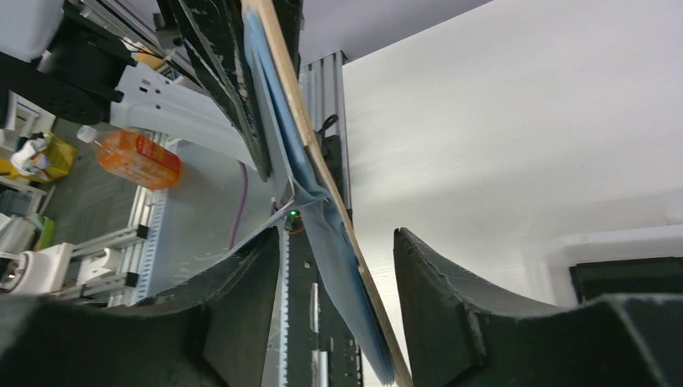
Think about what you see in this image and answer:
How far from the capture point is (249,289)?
9.8 centimetres

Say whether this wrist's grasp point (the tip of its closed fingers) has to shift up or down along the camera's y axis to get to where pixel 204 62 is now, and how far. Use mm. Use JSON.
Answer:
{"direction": "up", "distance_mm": 84}

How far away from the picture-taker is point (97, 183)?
8.815 ft

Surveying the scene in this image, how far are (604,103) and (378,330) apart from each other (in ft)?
1.57

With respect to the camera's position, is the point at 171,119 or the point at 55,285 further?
the point at 55,285

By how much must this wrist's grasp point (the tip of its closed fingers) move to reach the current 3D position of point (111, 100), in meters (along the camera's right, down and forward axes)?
(-0.240, -0.117, 0.216)

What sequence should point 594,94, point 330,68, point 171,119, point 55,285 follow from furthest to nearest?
point 55,285 → point 330,68 → point 594,94 → point 171,119

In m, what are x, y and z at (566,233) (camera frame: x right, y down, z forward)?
(0.267, 0.045, 0.406)

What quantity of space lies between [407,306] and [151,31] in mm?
743

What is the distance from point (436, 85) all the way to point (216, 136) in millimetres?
362

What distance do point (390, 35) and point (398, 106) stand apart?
201 mm

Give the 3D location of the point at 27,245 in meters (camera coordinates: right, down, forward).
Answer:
(-2.335, 0.379, 2.583)

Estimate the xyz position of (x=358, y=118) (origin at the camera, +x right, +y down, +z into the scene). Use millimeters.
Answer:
(33, -138, 630)

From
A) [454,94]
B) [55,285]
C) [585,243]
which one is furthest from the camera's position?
[55,285]

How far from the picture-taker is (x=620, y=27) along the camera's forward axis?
0.47m

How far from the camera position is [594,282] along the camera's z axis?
0.36m

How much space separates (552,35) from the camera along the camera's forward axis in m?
0.51

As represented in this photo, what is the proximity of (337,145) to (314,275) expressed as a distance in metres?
0.23

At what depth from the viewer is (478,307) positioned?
0.220 feet

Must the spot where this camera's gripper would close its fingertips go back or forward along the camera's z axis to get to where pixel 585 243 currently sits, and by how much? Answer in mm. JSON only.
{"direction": "forward", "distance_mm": 181}

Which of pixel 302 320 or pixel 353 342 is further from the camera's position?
pixel 302 320

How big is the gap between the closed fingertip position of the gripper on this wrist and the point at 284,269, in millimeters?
442

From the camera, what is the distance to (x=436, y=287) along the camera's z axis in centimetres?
8.4

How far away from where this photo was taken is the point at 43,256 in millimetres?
823

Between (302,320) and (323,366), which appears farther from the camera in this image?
(302,320)

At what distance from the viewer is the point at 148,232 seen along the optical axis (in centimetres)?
78.0

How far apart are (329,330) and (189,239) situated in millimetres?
376
